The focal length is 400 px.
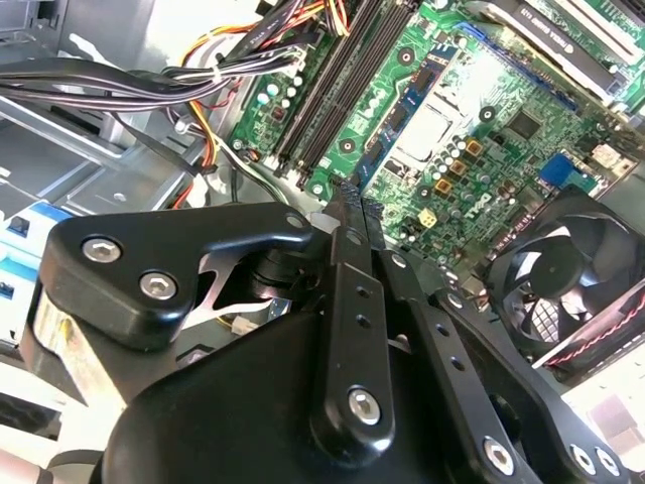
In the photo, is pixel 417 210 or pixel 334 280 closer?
pixel 334 280

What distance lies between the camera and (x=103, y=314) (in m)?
0.070

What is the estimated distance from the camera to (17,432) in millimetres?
938

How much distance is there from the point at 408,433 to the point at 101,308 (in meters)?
0.059

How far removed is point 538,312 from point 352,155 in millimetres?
169

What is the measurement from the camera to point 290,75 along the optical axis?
259mm

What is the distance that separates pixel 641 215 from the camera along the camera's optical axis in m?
0.249

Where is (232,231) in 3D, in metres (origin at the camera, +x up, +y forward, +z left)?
(0.002, 0.098, 0.022)

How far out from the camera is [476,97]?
28.4cm

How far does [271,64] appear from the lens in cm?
23.1

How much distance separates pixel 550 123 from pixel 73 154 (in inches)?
12.37

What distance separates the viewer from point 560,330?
22.9cm

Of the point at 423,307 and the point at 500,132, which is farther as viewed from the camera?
the point at 500,132

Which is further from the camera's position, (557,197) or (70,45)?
(557,197)

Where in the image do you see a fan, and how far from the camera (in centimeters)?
[564, 271], 24.0 centimeters

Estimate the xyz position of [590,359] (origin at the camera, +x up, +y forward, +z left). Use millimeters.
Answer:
(-65, 214, -146)

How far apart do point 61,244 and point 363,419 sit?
60mm

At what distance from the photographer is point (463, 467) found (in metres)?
0.064
